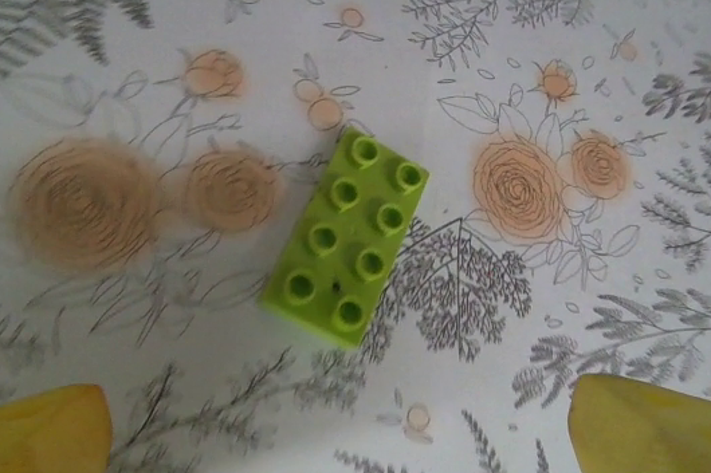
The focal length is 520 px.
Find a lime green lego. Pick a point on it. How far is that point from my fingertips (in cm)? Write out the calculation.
Where the fingertips would meet: pixel (339, 406), depth ≈ 9.4 cm
Lime green lego: pixel (346, 237), depth ≈ 15.7 cm
Ahead = object depth − fingertip depth = 15.7 − 9.4 = 6.3 cm
Right of the fingertips ≈ 0.3 cm
Down from the fingertips ≈ -2.8 cm
Distance = √(ahead² + right² + down²) = √(6.3² + 0.3² + (-2.8)²) = 6.9 cm
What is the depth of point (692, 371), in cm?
19.5
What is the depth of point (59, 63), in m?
0.156
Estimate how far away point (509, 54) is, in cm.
21.2
